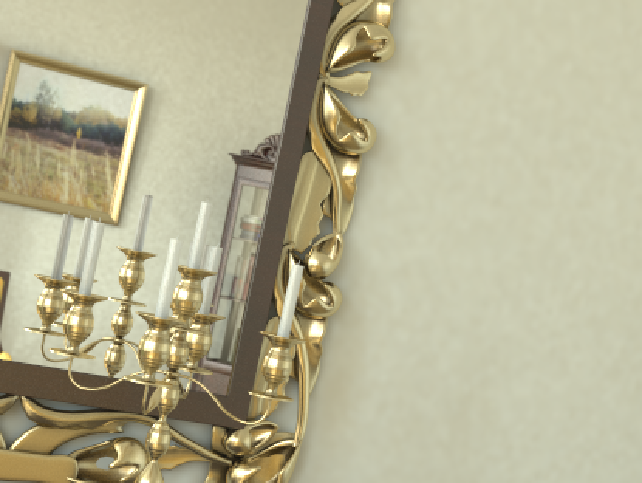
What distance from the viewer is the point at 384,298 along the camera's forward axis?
2761 mm

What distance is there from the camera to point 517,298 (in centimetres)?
286

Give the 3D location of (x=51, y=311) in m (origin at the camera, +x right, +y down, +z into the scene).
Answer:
(-0.47, 0.13, 2.50)

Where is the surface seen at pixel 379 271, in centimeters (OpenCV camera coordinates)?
(12, 6, 275)

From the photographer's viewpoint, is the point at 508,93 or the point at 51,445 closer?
the point at 51,445

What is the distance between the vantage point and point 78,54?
249 cm

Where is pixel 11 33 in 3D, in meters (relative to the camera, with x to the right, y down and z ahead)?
(-0.52, -0.35, 2.46)

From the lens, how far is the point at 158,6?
8.32 feet

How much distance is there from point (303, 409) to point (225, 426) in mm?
160

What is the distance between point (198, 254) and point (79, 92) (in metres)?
0.39

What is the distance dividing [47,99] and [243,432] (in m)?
0.70

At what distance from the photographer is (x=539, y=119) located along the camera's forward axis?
2851 mm

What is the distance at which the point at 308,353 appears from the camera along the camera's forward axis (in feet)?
8.84

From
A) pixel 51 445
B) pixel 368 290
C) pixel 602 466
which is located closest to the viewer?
pixel 51 445

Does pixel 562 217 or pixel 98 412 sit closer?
pixel 98 412

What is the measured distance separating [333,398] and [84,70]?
786 mm

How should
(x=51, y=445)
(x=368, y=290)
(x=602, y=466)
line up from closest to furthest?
(x=51, y=445)
(x=368, y=290)
(x=602, y=466)

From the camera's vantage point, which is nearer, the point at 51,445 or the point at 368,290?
the point at 51,445

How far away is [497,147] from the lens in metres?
2.82

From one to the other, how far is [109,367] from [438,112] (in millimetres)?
824

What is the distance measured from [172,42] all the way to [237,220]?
340mm

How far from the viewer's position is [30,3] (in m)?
2.46

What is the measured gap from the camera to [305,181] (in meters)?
2.66
